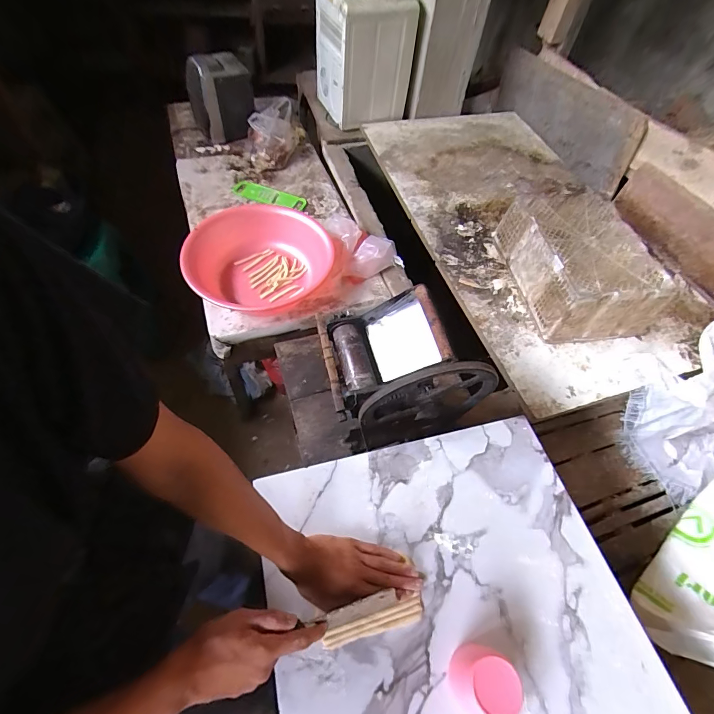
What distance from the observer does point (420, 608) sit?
51.2cm

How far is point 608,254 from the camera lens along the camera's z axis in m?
1.094

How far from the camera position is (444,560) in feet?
1.805

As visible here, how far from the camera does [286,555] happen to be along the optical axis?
1.528ft

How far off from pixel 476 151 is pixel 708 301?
3.330 ft

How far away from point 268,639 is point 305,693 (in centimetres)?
11.8

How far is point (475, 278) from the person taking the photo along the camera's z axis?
1.185 meters

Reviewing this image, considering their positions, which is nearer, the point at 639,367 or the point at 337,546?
the point at 337,546

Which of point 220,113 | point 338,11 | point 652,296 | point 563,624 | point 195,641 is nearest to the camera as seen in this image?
point 195,641

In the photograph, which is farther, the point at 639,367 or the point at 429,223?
the point at 429,223

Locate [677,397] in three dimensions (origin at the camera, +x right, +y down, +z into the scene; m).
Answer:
(0.847, 0.108, 0.989)

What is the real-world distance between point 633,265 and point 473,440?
0.846 meters

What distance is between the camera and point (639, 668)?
500mm

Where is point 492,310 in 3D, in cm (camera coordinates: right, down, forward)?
(40.2, -13.7, 111.0)

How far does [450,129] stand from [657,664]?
178.3 centimetres

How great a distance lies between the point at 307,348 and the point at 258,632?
667mm

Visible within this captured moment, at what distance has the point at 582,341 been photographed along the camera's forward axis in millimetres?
1074

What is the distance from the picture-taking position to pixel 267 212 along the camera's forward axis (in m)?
1.179

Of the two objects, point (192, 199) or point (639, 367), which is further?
point (192, 199)

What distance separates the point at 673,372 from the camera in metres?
1.012

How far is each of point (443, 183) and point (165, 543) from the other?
59.94 inches

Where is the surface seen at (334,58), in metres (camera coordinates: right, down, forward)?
(-0.078, -1.036, 1.300)

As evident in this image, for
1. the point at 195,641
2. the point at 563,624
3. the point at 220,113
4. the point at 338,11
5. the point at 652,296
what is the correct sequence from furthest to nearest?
the point at 220,113 → the point at 338,11 → the point at 652,296 → the point at 563,624 → the point at 195,641
